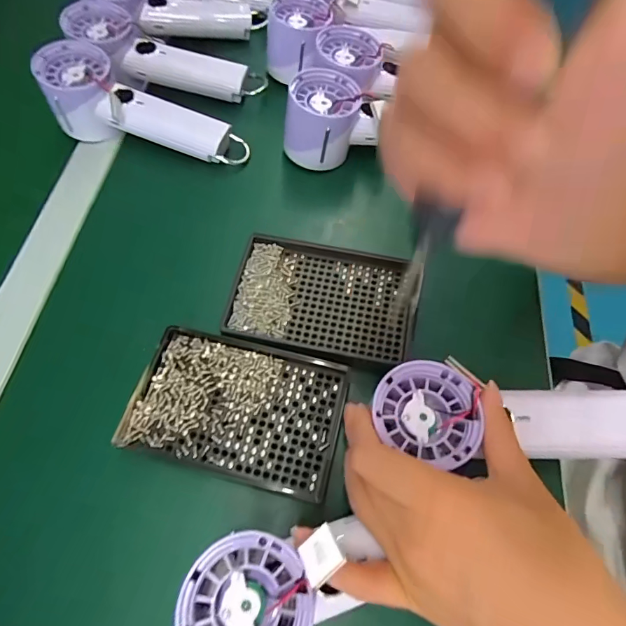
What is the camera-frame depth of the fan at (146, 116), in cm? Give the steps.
Edges: (39, 48), (240, 165)
Physical span across the line of sight ≈ 22.0 cm
Span in the image = sqrt((240 - 39)^2 + (165 - 48)^2) = 233 px
Focal length ≈ 410 px
Distance = focal length * physical span / span in the image = 410 * 22.0 / 233 = 38.7 cm
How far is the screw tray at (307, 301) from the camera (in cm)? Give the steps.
Edges: (233, 286), (414, 321)
Physical span across the line of sight ≈ 14.1 cm
Span in the image = sqrt((414 - 233)^2 + (321 - 286)^2) = 184 px
Distance = focal length * physical span / span in the image = 410 * 14.1 / 184 = 31.4 cm
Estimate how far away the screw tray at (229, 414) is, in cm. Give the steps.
Edges: (137, 383), (339, 436)
Physical span across the line of sight ≈ 14.1 cm
Span in the image = sqrt((339 - 137)^2 + (436 - 383)^2) = 209 px
Distance = focal length * physical span / span in the image = 410 * 14.1 / 209 = 27.7 cm
